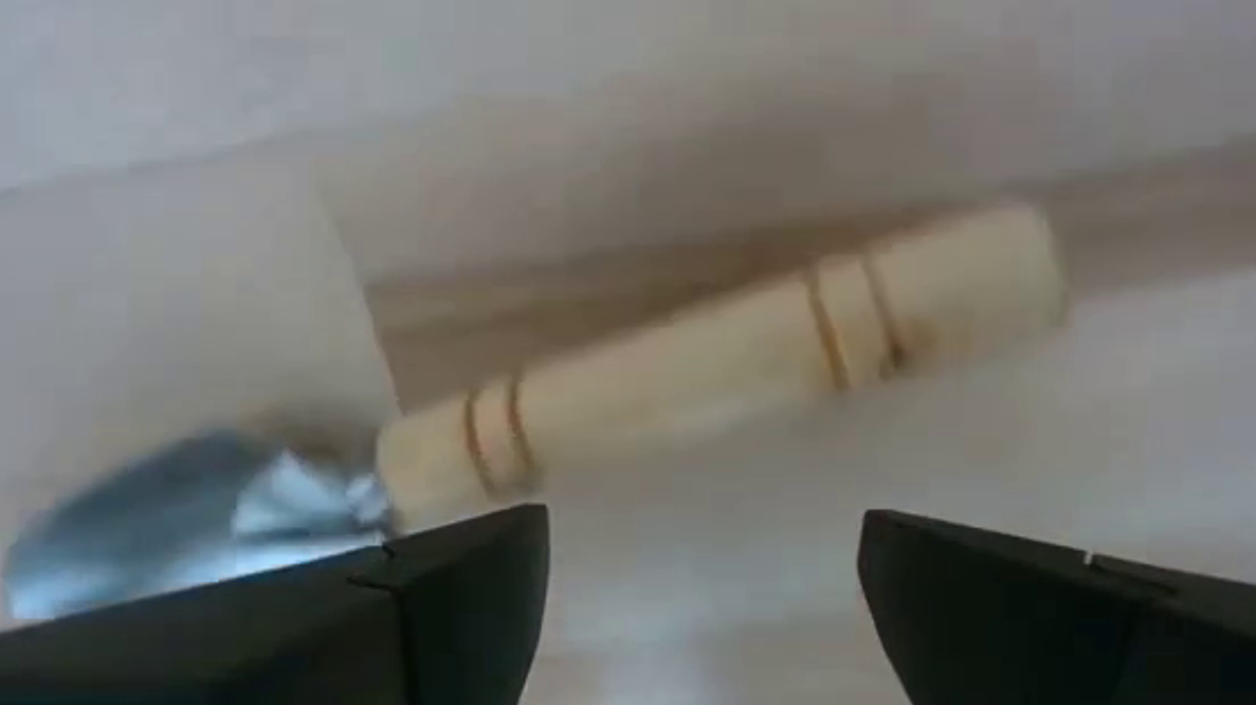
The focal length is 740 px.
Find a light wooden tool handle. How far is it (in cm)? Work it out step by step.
Pixel: (902, 305)
Edge pixels: (378, 471), (1053, 258)
Size in pixels = √((1053 - 378)² + (471 - 258)²) = 708 px
True size ≈ 9.9 cm
Depth = focal length × true size / size in pixels = 740 × 9.9 / 708 = 10.3 cm
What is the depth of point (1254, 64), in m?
0.101
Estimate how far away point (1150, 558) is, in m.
0.140
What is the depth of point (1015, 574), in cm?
7.3
